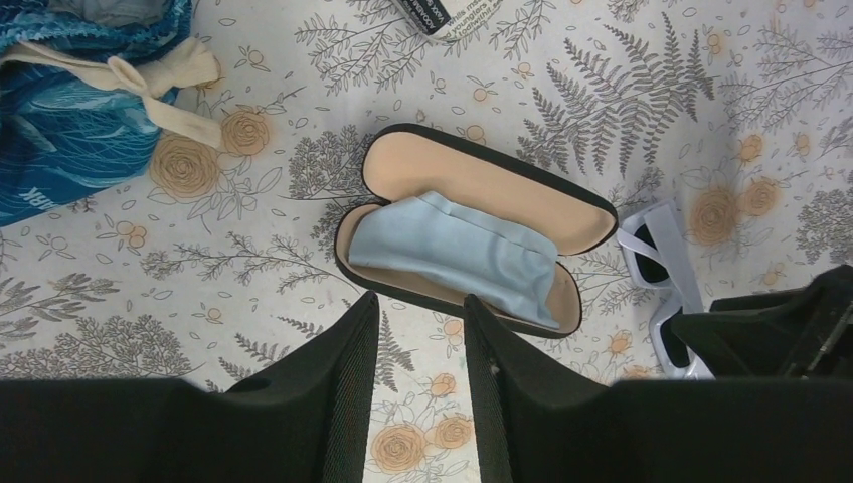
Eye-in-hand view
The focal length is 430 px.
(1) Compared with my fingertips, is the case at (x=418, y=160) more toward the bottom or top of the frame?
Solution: top
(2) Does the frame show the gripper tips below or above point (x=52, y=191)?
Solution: below
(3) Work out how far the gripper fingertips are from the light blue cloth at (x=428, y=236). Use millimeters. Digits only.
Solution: 118
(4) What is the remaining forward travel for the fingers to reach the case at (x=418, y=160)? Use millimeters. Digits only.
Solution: 114
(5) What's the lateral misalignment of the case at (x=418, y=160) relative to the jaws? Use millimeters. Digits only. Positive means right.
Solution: -4
